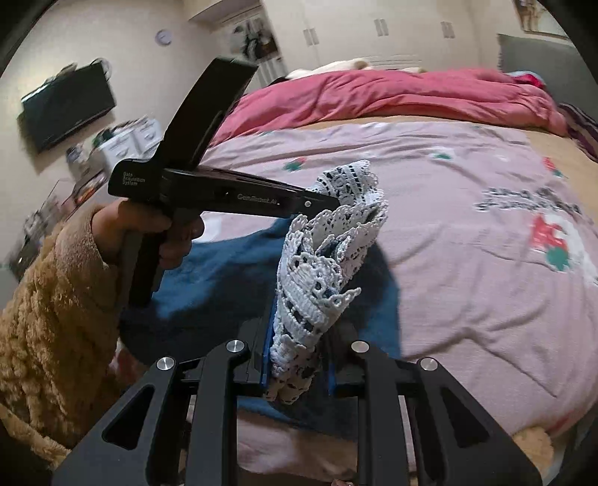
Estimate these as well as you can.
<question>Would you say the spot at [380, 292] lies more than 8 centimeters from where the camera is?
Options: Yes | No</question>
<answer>Yes</answer>
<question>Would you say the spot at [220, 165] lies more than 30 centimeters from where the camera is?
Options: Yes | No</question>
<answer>Yes</answer>
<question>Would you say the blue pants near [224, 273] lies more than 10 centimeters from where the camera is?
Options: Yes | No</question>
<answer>Yes</answer>
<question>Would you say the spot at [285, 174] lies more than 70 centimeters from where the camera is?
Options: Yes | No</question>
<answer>No</answer>
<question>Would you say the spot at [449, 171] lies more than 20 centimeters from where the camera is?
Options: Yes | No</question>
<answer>Yes</answer>
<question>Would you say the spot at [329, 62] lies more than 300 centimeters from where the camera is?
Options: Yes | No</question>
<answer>No</answer>
